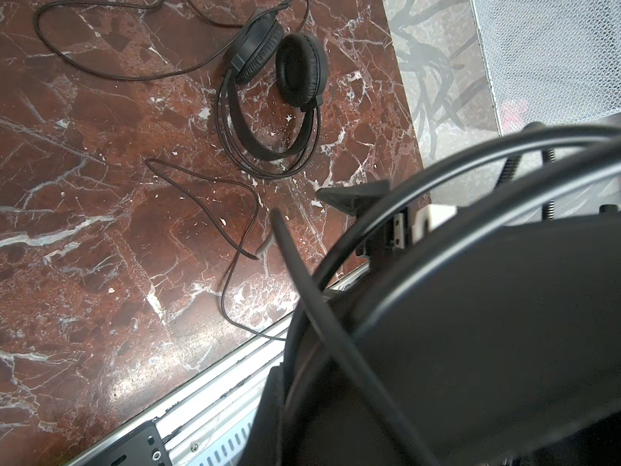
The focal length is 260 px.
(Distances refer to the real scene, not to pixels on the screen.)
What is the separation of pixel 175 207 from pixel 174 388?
0.23 m

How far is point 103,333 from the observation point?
11.91 inches

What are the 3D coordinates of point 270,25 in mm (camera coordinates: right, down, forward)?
(-57, -270, 358)

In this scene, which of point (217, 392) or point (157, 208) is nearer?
point (157, 208)

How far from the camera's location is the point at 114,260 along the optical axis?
12.34 inches

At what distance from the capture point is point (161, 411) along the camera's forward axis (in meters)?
0.34

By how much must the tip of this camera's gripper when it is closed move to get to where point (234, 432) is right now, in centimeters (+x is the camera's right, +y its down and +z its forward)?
(-10.9, 23.0, 29.3)

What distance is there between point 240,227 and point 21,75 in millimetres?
303

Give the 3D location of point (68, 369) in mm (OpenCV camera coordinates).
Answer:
(-279, 147, 281)

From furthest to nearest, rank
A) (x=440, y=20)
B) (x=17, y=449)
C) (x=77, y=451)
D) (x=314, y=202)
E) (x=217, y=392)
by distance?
(x=440, y=20) > (x=314, y=202) > (x=217, y=392) > (x=77, y=451) > (x=17, y=449)

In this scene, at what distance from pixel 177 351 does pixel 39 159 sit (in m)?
0.27

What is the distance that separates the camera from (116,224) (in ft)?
1.04

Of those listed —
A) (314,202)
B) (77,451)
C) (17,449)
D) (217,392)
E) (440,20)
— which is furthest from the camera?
(440,20)

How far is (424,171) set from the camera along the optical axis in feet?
0.26

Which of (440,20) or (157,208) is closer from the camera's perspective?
(157,208)

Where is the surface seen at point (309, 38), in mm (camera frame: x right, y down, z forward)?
(-3, -281, 403)

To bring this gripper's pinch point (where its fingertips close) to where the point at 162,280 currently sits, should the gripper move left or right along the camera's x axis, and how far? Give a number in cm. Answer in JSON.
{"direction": "left", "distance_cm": 19.7}

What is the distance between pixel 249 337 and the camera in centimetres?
41.5

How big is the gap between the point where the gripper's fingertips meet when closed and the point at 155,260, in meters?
0.32

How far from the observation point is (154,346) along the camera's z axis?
33.4 cm

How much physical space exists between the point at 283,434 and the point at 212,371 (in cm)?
37.7

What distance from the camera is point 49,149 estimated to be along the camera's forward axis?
28.3cm

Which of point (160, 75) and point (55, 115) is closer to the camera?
point (55, 115)

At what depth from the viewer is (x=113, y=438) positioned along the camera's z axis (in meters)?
0.30

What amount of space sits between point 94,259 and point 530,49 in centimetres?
82.9

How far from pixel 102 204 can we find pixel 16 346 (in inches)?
6.48

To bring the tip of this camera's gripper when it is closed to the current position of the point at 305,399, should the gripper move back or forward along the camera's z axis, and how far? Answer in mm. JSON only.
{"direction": "back", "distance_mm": 29}
